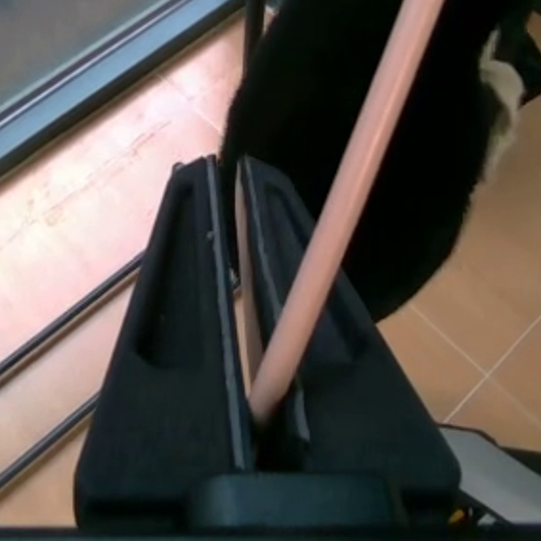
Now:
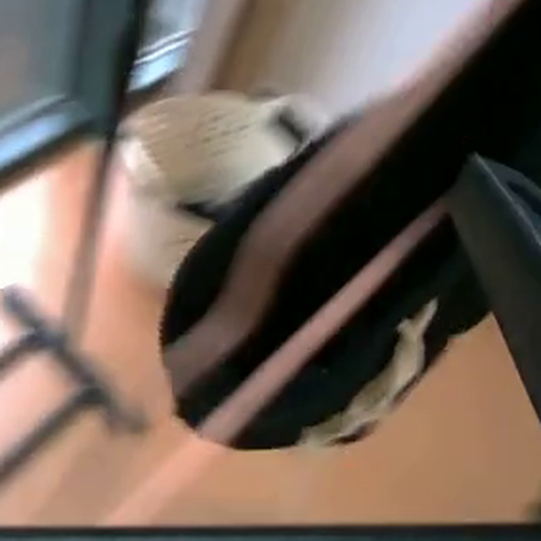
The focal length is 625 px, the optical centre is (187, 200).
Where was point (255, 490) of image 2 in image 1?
[434, 371]
